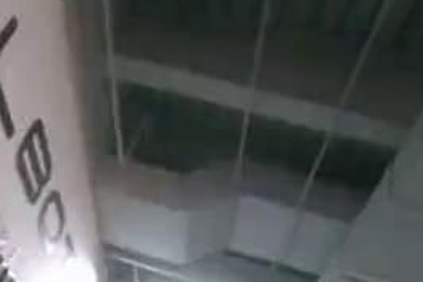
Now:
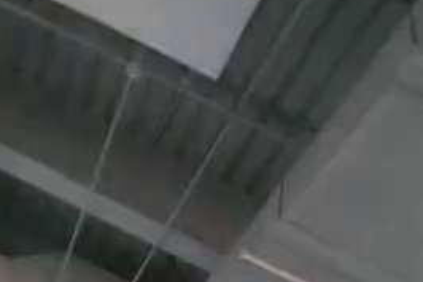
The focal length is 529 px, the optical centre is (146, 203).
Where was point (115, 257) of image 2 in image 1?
[288, 153]
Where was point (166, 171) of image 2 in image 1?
[328, 51]
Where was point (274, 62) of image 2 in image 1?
out of view
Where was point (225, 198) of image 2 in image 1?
[400, 65]
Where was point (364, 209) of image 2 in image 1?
out of view
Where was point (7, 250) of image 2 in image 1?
[179, 167]
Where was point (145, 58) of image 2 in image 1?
out of view
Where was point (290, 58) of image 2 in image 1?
out of view
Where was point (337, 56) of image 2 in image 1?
out of view
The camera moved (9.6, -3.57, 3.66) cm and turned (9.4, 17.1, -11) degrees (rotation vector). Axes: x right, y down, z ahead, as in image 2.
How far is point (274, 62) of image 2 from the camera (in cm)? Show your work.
Match in image 1: out of view, so can't triangulate
Estimated depth ~ 336.0 cm
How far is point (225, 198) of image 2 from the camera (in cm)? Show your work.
Match in image 1: (400, 65)
Lens distortion: small
With the camera's turn undone = (400, 65) rotated by (-9.4, -17.1, 11) degrees = (234, 194)
Disparity in x = 234 - 225 = 9 px, too small to triangulate
Estimated depth ~ 431.3 cm
